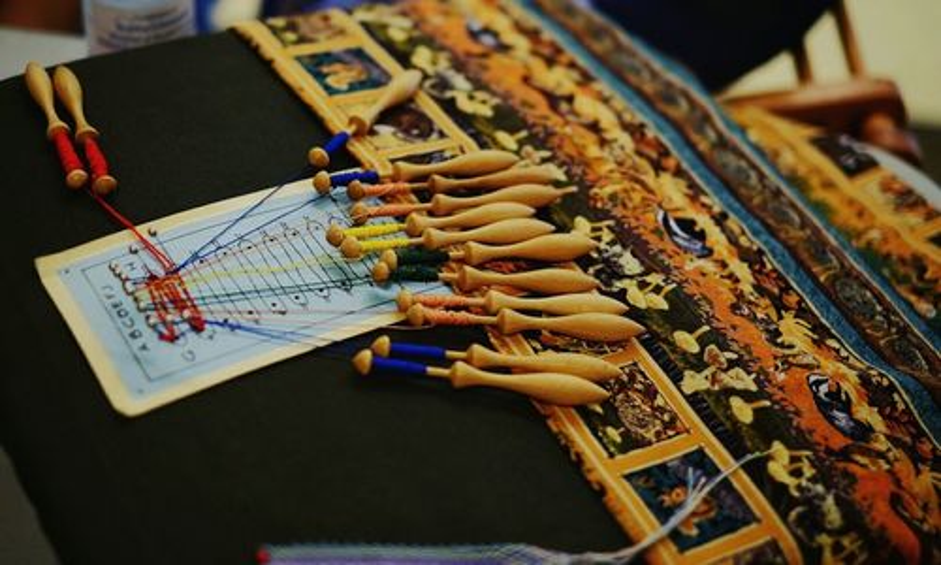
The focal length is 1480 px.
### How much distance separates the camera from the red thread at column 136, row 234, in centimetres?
approx. 61.8cm

